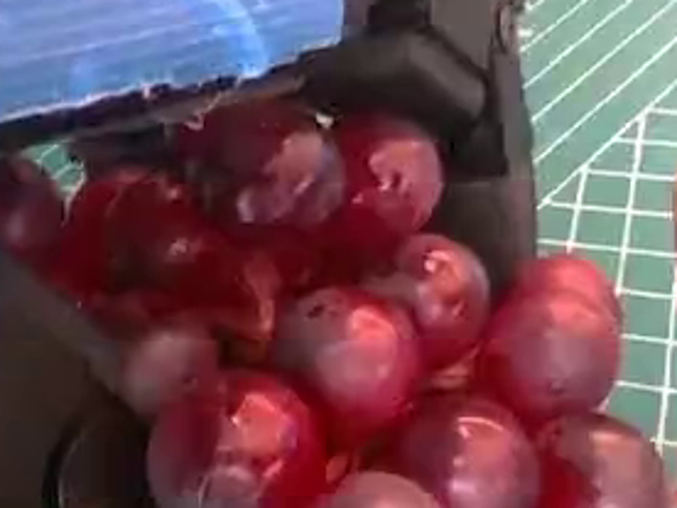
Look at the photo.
From the spot at (182,442), how far is the spot at (531,69) (cm)? Round it. Write numbers in words.
Answer:
Fourteen centimetres.
What's the camera depth reading for the spot at (450,482) (cm)? Round it. Write numbers in words.
Answer:
Ten centimetres.
Depth reading at the spot at (577,160) (cm)? Round it. Write numbers in words.
Answer:
Nineteen centimetres.
Pick the farther one: the spot at (531,69) or the spot at (182,442).
Answer:
The spot at (531,69).
